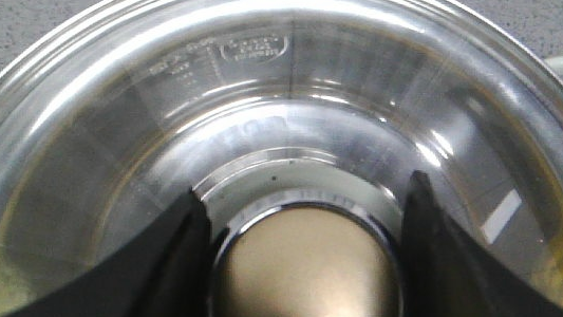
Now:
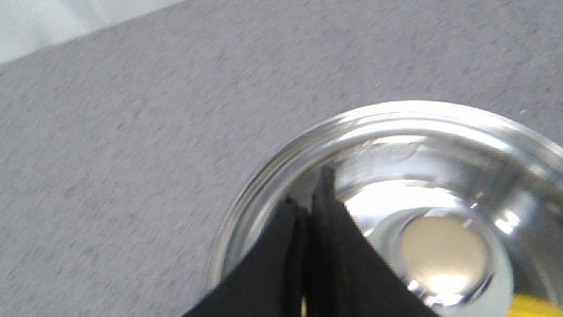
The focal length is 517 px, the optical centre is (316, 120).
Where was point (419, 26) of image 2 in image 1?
out of view
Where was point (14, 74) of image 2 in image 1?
out of view
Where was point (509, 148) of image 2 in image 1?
[429, 35]
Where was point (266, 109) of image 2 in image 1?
out of view
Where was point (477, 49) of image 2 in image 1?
out of view
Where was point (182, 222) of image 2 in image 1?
out of view
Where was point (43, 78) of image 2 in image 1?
out of view
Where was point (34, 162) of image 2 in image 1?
out of view
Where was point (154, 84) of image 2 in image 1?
out of view
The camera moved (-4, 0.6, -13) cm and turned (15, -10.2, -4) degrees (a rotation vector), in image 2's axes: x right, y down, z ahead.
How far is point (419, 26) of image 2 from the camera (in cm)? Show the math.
Same point in image 1: out of view, so can't triangulate
Depth: about 54.5 cm
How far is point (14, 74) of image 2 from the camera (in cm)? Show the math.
Same point in image 1: out of view, so can't triangulate
Depth: about 56.2 cm
